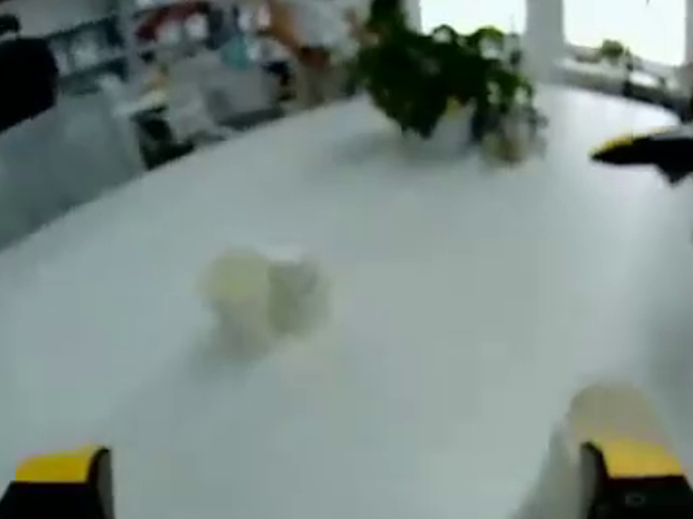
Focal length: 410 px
<question>how far away is the point at (20, 381) from the camera in this shot
Round it. Don't use digits.</question>
<answer>Thirty-seven centimetres</answer>
<question>Quick one: depth of the point at (97, 62)? Round it. Don't use digits.</question>
<answer>Three hundred eighty-two centimetres</answer>
<question>Would you say the point at (305, 498) sits under 40 centimetres away from the camera? Yes or no?</question>
<answer>Yes</answer>
